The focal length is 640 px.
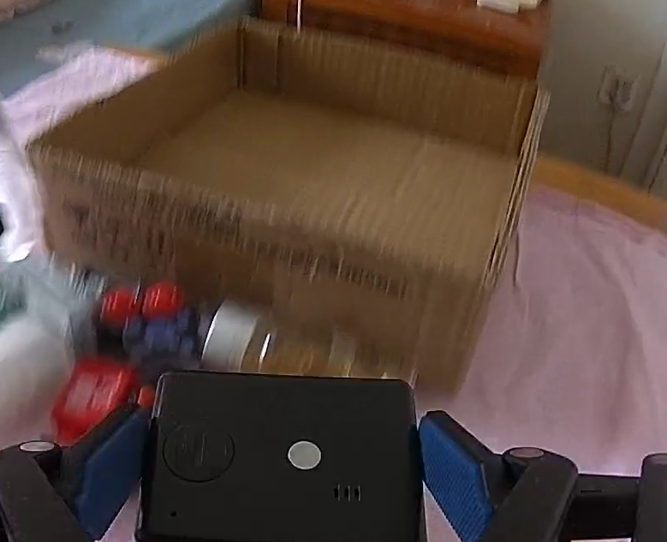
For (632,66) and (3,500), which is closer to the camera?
(3,500)

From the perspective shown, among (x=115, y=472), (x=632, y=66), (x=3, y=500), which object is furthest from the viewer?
(x=632, y=66)

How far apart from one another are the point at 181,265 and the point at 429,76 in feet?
0.828

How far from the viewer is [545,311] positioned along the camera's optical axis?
368mm

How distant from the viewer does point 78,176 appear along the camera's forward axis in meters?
0.303

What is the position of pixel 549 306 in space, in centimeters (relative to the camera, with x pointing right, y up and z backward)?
(13.1, -2.1, -37.1)

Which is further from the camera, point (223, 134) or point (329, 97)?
point (329, 97)

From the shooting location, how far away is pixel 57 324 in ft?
0.875

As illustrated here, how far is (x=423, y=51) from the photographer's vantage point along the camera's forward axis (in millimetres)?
970

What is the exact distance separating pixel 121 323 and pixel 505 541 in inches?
10.07

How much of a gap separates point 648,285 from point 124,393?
1.099 ft

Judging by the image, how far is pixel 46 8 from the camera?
89.0cm

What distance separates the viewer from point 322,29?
996mm

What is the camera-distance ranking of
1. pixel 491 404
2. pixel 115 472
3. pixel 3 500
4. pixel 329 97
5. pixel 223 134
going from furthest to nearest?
pixel 329 97
pixel 223 134
pixel 491 404
pixel 115 472
pixel 3 500

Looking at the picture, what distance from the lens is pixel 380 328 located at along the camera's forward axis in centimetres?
28.9

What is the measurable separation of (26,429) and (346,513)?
0.216 metres

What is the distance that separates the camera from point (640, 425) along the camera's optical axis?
303 mm

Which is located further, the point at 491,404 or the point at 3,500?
the point at 491,404

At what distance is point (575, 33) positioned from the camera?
1.225 meters

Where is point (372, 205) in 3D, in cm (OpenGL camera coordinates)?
(2.4, 4.0, -39.7)

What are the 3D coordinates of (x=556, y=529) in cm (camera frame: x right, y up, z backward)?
(2.9, -3.2, -7.3)

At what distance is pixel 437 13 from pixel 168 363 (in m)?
0.846

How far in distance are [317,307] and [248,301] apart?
37mm
